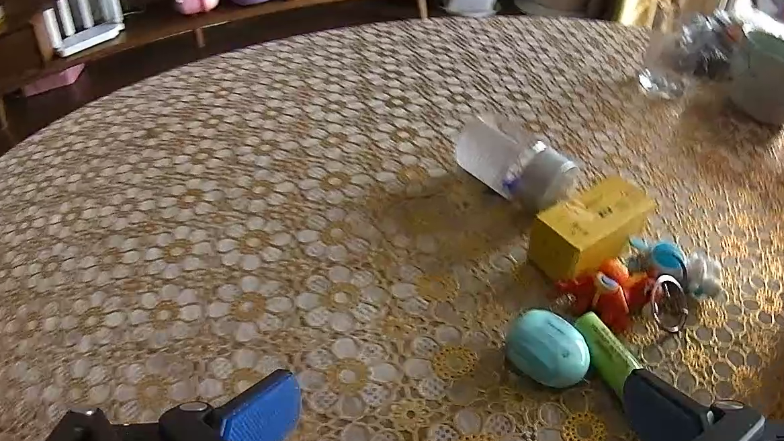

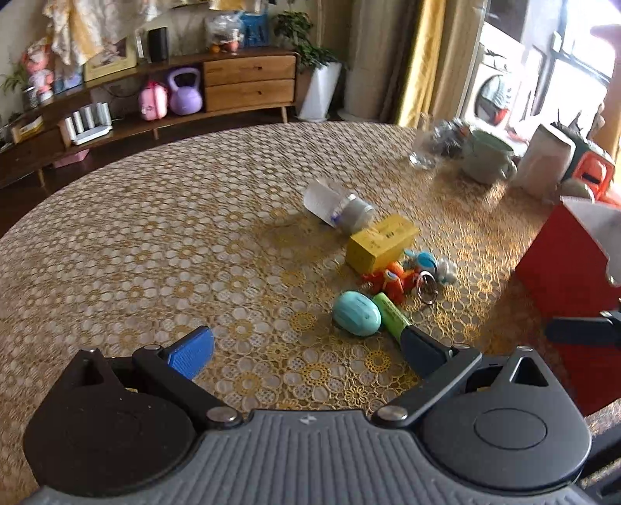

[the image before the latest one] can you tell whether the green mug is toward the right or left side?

right

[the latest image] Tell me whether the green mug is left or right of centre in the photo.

right

